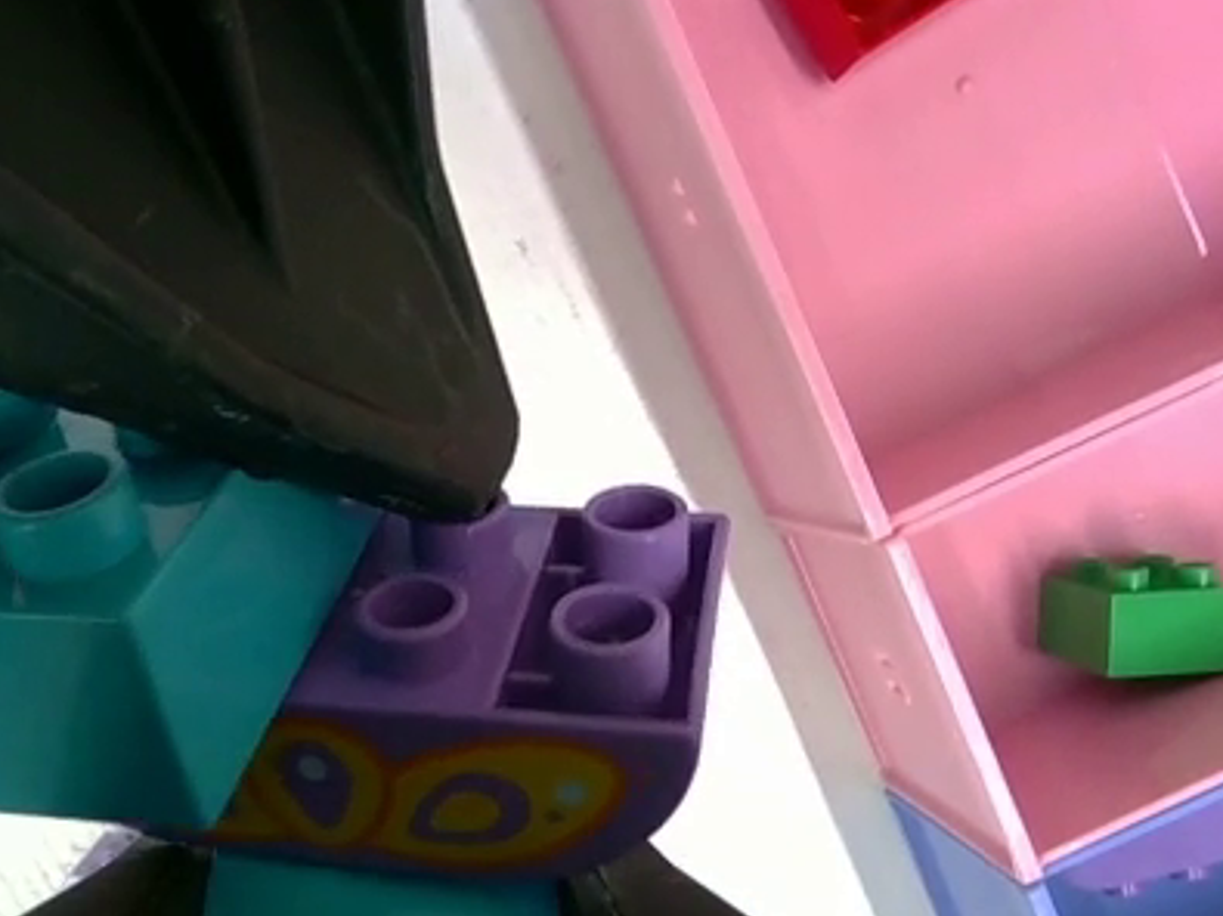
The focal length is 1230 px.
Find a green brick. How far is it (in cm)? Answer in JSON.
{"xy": [1153, 617], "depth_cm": 27.1}
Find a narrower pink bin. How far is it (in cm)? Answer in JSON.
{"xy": [1054, 286], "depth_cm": 29.1}
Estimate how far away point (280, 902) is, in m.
0.105
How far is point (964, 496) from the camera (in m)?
0.230
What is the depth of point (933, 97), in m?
0.285
